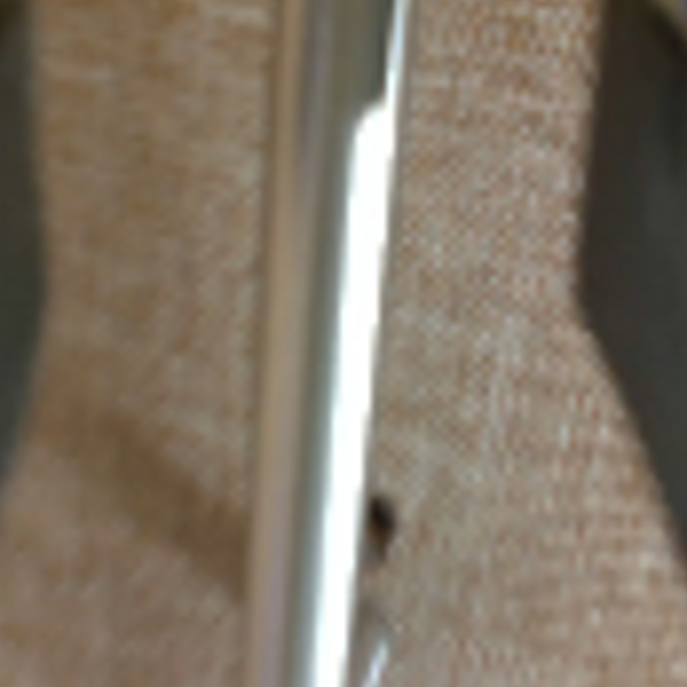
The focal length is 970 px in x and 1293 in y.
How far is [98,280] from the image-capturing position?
1.020 ft

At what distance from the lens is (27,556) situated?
0.351 metres

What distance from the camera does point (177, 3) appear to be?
11.24 inches

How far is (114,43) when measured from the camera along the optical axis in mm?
290

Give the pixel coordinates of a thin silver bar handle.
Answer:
[327,351]

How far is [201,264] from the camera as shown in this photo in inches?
12.02

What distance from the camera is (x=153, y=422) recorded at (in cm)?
32.2

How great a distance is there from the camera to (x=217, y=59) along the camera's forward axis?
28.8 cm

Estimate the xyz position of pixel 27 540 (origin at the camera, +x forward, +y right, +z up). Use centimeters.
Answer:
(34.9, -11.5, -5.4)

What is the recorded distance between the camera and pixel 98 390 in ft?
1.054

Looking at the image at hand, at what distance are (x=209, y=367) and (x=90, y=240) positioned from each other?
0.158 ft

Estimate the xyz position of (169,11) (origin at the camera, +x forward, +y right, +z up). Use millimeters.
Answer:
(287, -51, 73)
